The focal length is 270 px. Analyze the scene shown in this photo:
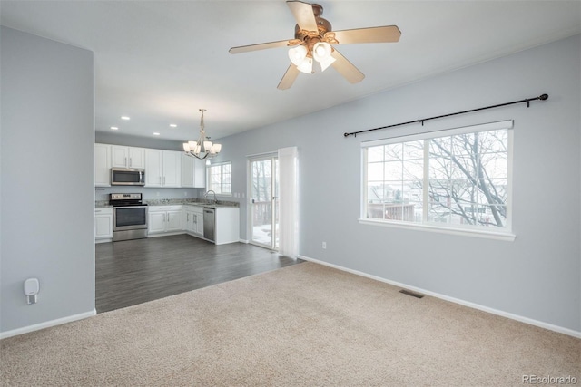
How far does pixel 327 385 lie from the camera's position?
1.79 meters

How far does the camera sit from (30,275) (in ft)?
7.91

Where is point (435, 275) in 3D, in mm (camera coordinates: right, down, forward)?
(1750, 998, 3248)

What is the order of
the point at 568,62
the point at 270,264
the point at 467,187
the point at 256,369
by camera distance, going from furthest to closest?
1. the point at 270,264
2. the point at 467,187
3. the point at 568,62
4. the point at 256,369

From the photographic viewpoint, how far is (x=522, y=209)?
2660 millimetres

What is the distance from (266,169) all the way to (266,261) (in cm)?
215

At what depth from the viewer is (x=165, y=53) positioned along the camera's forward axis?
2715mm

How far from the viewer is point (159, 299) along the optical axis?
3.15 m

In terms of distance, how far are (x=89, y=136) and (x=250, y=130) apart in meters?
3.84

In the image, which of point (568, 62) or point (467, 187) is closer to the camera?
point (568, 62)

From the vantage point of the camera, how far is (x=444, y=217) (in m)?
3.26

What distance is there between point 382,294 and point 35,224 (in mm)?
3684

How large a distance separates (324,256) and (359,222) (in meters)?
0.96

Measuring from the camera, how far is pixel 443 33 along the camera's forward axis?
93.4 inches

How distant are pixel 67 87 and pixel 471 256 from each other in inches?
177

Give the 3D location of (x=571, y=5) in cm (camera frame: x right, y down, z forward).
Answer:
(212, -142, 203)

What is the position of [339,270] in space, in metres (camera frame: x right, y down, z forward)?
(0.77, 1.23, 4.27)

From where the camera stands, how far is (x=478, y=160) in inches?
118

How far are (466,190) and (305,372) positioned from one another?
8.49ft

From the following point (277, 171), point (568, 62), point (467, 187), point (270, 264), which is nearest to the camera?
point (568, 62)

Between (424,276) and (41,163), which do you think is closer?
(41,163)

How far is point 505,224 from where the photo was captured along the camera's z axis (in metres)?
2.82
